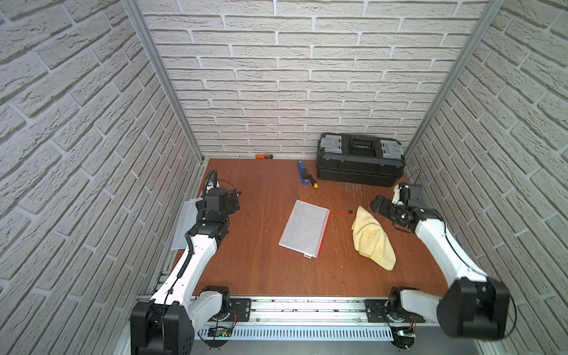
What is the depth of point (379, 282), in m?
0.825
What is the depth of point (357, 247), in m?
0.894
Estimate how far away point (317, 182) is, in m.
1.125
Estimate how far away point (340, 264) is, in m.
0.864
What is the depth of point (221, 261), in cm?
86.9
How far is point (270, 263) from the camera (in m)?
0.865
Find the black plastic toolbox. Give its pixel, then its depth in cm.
(356, 161), 99.6 cm
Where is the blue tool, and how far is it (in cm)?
(304, 175), 108.9 cm
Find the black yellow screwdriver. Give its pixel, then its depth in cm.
(312, 180), 111.4 cm
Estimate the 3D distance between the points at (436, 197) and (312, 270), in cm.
66.9
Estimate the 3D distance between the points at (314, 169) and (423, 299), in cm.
67.4
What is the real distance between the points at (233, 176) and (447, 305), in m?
0.991
